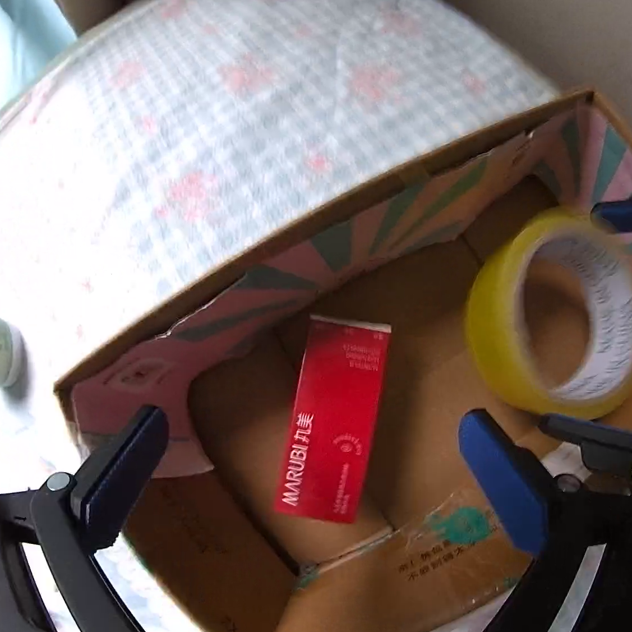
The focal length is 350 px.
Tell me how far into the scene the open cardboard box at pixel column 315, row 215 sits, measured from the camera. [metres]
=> Roughly 0.114 m.
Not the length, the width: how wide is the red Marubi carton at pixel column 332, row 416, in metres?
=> Roughly 0.041 m.
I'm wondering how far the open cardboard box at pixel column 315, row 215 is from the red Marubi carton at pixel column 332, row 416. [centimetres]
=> Roughly 9.5 cm.
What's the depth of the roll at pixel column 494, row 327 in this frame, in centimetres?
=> Roughly 14.9 cm.
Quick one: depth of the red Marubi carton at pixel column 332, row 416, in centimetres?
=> Roughly 15.9 cm.
